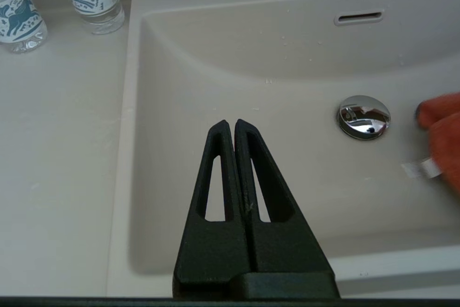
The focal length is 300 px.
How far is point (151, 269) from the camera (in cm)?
23.2
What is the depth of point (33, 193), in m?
0.324
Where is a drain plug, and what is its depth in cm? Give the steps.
Pixel: (363, 116)
Opposite edges: (338, 109), (387, 126)
Apparent span = √((387 − 338)² + (126 − 109)²) = 52 px
True span ≈ 6.7 cm
Depth = focal length × true span / apparent span = 300 × 6.7 / 52 = 38.7 cm
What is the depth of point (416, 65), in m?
0.439
